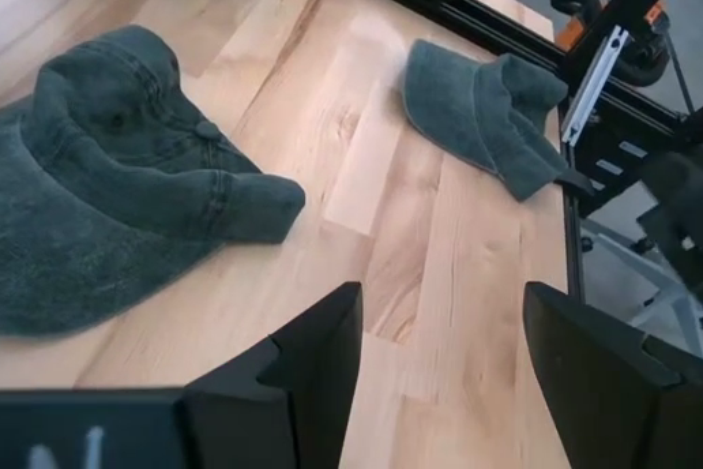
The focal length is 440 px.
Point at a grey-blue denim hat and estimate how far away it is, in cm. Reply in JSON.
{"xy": [116, 188], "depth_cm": 24.5}
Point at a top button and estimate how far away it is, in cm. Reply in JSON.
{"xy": [206, 128], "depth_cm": 33.4}
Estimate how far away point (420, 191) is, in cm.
41.0
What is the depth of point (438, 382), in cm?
32.2
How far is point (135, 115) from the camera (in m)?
0.304
